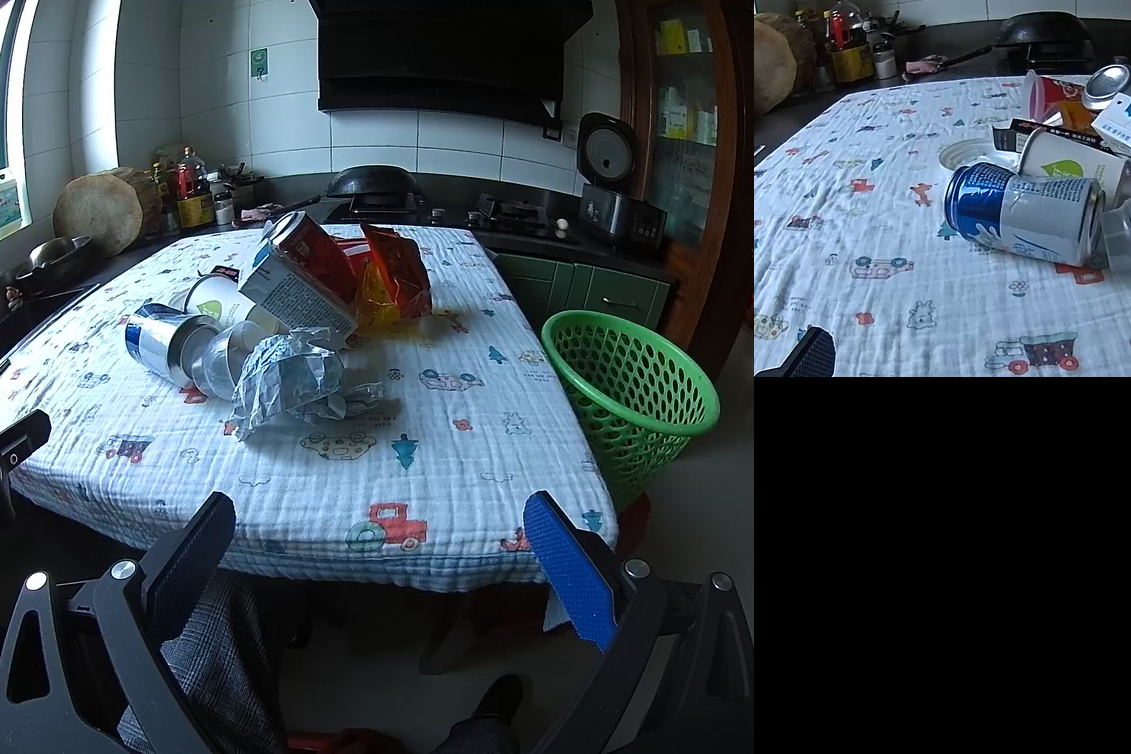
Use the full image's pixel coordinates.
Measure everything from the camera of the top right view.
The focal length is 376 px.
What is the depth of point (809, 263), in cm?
30.2
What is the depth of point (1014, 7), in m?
1.20
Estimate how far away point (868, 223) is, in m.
0.35
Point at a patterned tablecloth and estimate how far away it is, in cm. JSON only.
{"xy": [861, 221], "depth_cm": 35.1}
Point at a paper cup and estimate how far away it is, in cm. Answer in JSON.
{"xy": [1070, 167], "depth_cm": 29.8}
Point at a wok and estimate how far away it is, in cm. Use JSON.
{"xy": [1043, 31], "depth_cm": 98.2}
